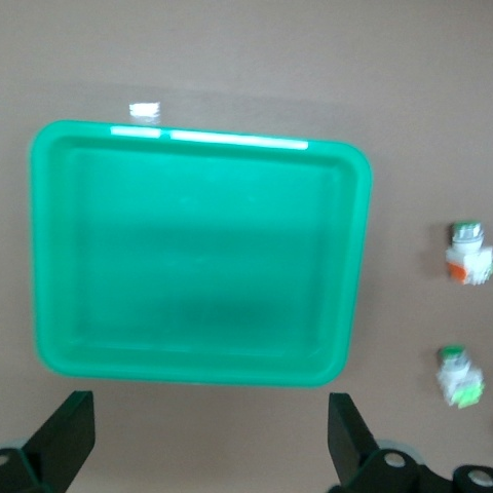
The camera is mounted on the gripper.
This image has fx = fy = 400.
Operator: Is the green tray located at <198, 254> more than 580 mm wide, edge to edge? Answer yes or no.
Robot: No
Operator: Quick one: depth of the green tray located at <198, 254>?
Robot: By my estimate, the green tray located at <198, 254> is 428 mm from the camera.
